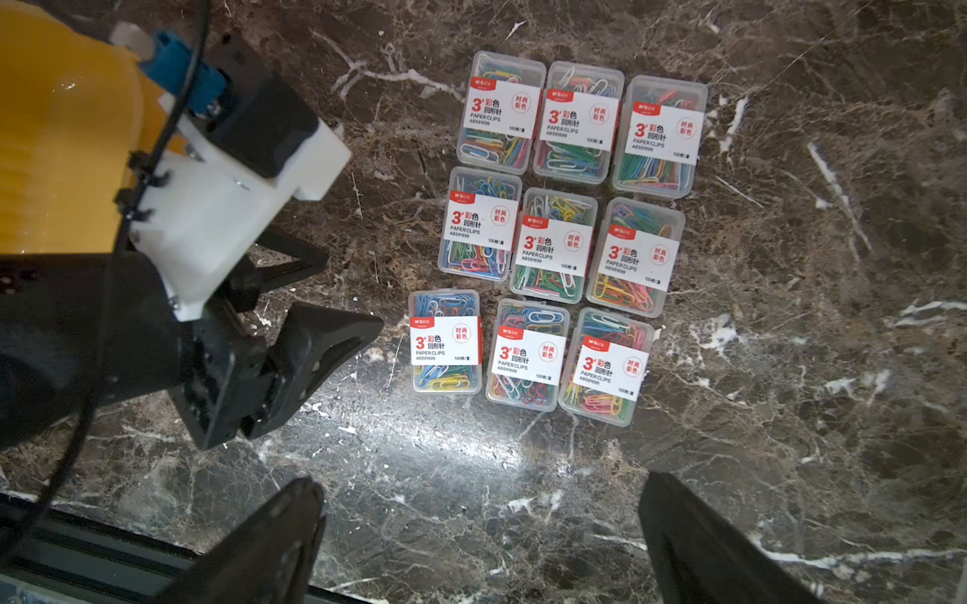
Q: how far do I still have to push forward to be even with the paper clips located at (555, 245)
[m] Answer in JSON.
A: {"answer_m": 0.161}
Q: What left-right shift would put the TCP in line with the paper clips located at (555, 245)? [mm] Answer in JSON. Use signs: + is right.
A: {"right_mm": 49}
